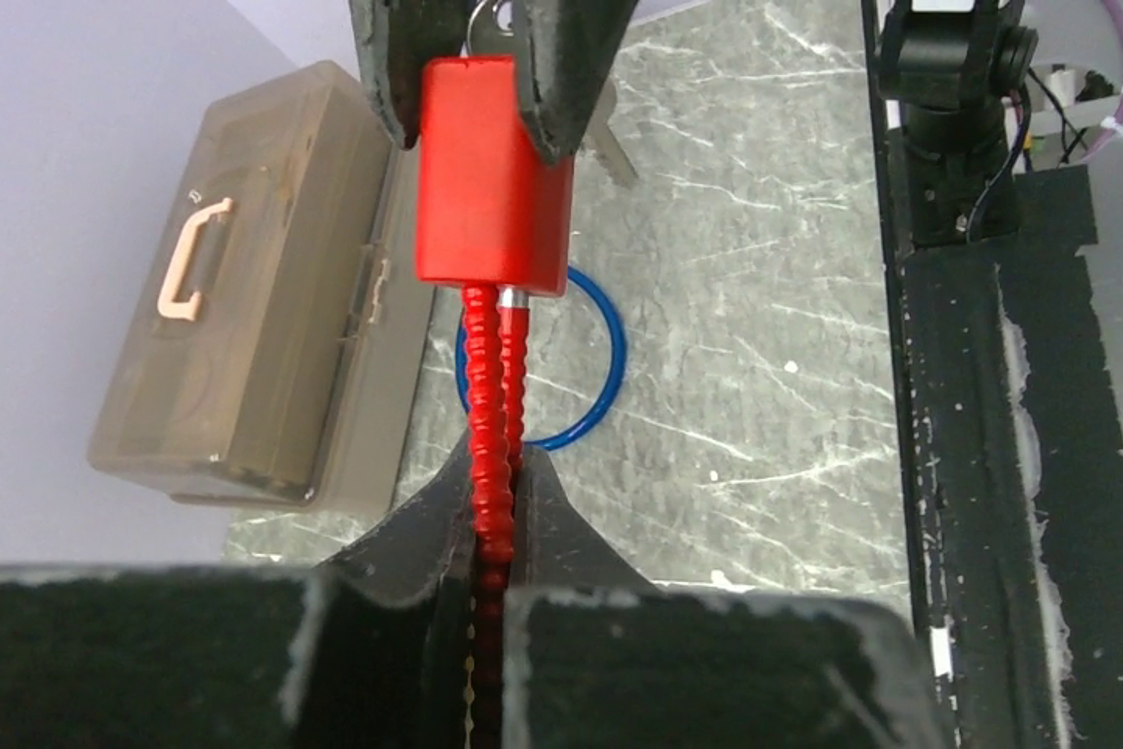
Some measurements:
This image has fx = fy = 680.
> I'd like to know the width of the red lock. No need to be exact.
2 centimeters
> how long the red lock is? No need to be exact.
3 centimeters
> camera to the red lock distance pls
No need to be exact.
9 centimeters
